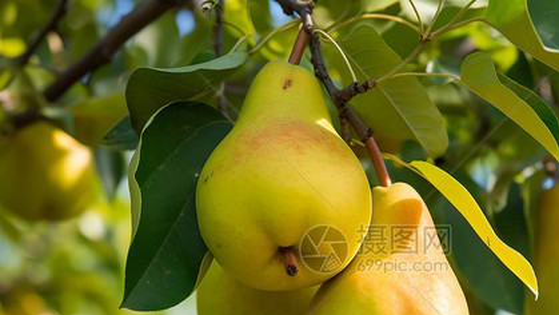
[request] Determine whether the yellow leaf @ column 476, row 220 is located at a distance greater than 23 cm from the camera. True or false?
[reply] true
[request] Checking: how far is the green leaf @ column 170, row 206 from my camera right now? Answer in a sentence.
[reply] I'd estimate 46.8 cm.
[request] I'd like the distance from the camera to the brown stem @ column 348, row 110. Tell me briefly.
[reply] 47.8 cm from the camera.
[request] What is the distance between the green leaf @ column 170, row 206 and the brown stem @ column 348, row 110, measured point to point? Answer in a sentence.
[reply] I get 8.8 cm.
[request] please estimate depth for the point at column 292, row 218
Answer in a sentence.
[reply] It's 41.5 cm away.
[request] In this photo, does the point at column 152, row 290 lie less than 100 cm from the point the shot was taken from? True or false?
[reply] true
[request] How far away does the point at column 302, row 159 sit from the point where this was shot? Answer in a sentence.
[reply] It's roughly 42.1 cm from the lens.
